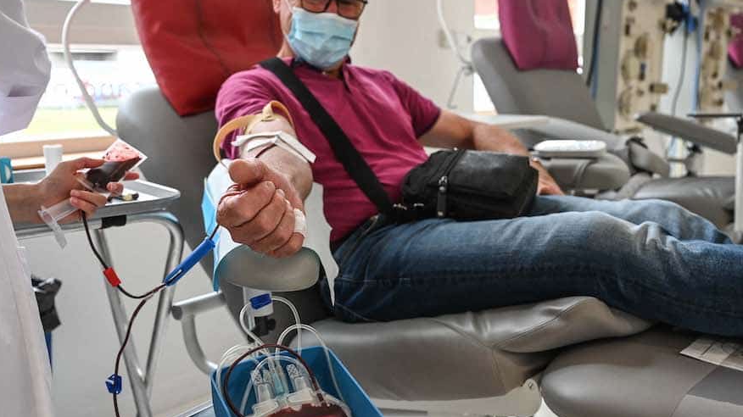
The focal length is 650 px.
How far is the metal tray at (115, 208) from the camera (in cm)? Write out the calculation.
Edges: (14, 228), (167, 209)
Physical size ≈ 26.7 cm
Apparent size = √((167 − 14)² + (228 − 209)²) = 154 px
Distance = focal length × physical size / apparent size = 650 × 26.7 / 154 = 112.7 cm
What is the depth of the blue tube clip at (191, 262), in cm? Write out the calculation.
Edges: (164, 286), (213, 239)
Physical size ≈ 8.5 cm
Apparent size = √((213 − 164)² + (286 − 239)²) = 68 px
Distance = focal length × physical size / apparent size = 650 × 8.5 / 68 = 81.2 cm
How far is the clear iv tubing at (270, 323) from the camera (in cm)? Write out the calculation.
Edges: (240, 319), (301, 319)
Physical size ≈ 8.1 cm
Apparent size = 301 − 240 = 61 px
Distance = focal length × physical size / apparent size = 650 × 8.1 / 61 = 86.3 cm
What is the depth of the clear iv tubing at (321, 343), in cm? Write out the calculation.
Edges: (278, 338), (342, 395)
Physical size ≈ 10.6 cm
Apparent size = √((342 − 278)² + (395 − 338)²) = 86 px
Distance = focal length × physical size / apparent size = 650 × 10.6 / 86 = 80.1 cm
